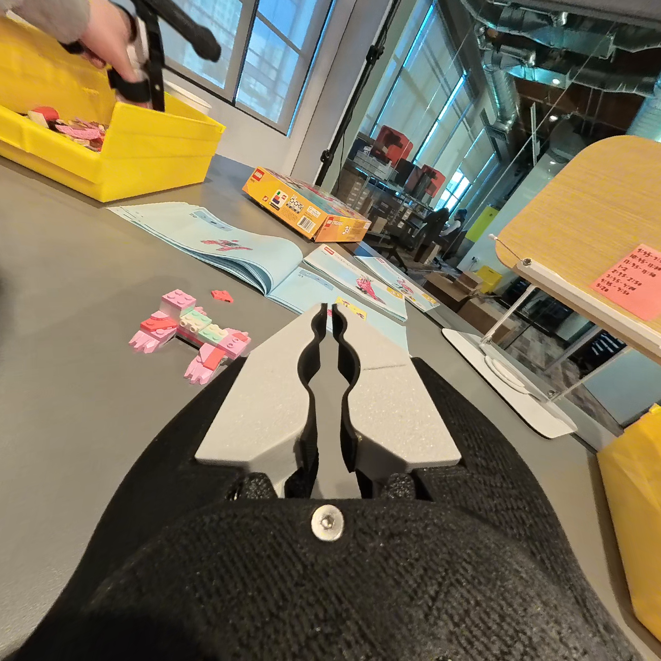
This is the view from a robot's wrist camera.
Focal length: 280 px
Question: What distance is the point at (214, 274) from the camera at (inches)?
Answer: ~11.8 inches

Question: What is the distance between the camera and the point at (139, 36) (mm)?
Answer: ~359 millimetres

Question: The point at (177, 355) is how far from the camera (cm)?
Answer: ~19.8 centimetres

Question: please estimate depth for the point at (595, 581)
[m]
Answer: ~0.219 metres

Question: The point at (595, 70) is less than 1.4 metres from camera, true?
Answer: nope

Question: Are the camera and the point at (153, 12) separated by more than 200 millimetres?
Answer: yep

